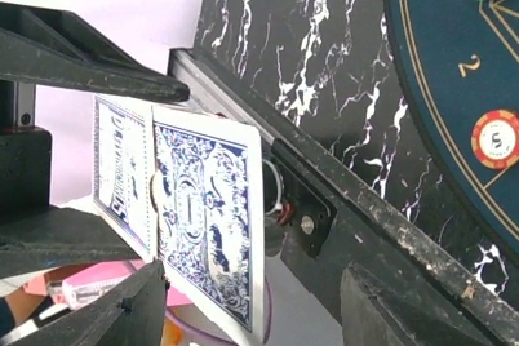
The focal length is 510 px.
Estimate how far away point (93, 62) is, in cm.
20.0
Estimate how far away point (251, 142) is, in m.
0.128
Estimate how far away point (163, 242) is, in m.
0.188
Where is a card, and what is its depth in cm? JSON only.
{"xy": [208, 199], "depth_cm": 15.2}
